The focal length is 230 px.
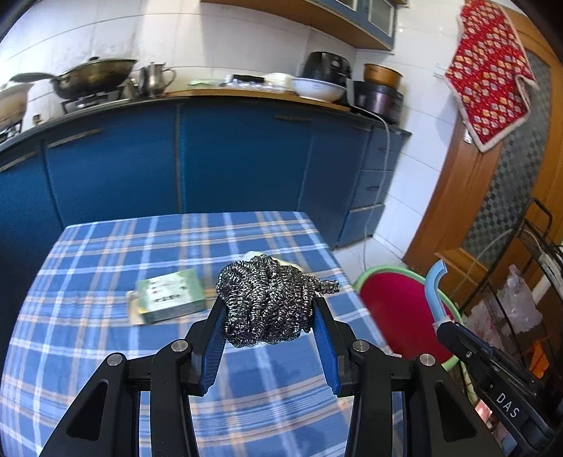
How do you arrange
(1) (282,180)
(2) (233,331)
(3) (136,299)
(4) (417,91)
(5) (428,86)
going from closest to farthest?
(2) (233,331) < (3) (136,299) < (1) (282,180) < (5) (428,86) < (4) (417,91)

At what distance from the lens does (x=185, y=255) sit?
34.6cm

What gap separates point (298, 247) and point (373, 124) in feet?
2.76

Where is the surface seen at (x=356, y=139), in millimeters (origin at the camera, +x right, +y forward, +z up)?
(335, 926, 402)

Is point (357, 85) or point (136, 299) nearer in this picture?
point (136, 299)

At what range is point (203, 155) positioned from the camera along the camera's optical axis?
0.59 m

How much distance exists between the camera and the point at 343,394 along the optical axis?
6.0cm

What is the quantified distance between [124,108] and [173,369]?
0.59 metres

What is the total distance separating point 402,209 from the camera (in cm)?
132.6

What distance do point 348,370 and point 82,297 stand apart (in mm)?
362

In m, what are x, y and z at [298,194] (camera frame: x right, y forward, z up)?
(0.068, 0.905, 0.137)

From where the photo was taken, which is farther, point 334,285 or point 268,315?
point 334,285

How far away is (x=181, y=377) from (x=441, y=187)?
1.36m

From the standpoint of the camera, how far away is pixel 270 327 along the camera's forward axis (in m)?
0.10

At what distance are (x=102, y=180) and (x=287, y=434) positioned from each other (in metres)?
0.65

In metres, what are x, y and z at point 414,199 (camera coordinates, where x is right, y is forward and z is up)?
(0.831, 1.241, 0.194)

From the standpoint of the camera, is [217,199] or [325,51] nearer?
[217,199]

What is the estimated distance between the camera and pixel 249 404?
174 mm

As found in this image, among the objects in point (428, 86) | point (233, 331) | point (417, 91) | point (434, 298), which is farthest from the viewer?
point (417, 91)

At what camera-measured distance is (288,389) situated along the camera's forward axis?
0.633 feet

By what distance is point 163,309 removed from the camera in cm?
22.6

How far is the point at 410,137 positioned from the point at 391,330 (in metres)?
1.17

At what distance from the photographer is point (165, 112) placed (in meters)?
0.47
